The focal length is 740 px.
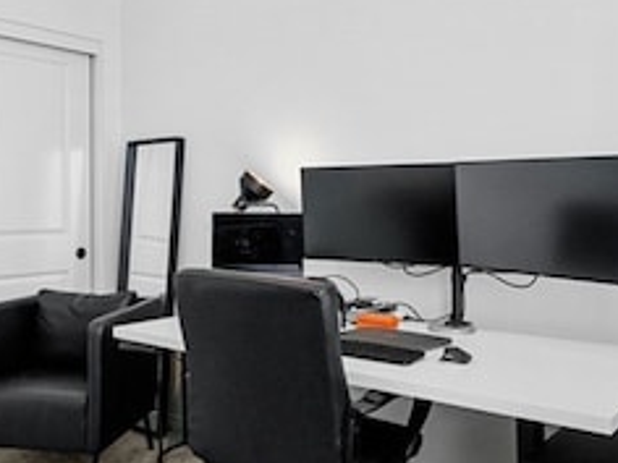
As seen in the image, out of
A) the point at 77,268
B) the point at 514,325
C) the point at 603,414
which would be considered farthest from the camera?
the point at 77,268

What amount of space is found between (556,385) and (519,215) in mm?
671

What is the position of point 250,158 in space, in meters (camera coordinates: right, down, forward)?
(-0.29, -0.35, 3.51)

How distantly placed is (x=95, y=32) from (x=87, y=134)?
1.84 ft

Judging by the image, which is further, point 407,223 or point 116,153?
point 116,153

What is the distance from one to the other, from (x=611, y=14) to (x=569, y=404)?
141 cm

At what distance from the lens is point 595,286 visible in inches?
101

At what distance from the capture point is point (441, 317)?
289 centimetres

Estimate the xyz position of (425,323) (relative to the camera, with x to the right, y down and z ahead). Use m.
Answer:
(0.42, 0.33, 2.75)

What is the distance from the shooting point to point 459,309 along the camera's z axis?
2647mm

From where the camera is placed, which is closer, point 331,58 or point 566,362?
point 566,362

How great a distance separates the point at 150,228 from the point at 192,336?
2.05 meters

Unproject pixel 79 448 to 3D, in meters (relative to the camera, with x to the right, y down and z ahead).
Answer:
(-0.92, 0.86, 2.93)

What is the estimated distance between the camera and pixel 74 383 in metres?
3.10

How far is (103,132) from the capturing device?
13.2ft

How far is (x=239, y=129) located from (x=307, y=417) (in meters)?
2.01

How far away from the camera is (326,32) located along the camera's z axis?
126 inches

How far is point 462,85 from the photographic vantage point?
282cm

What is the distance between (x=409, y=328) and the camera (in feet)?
8.59

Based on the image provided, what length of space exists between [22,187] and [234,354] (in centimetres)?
230

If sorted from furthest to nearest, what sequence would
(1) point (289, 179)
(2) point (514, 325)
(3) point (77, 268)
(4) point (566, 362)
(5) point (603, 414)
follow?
(3) point (77, 268) → (1) point (289, 179) → (2) point (514, 325) → (4) point (566, 362) → (5) point (603, 414)

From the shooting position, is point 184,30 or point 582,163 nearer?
point 582,163

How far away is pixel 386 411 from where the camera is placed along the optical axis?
123 inches
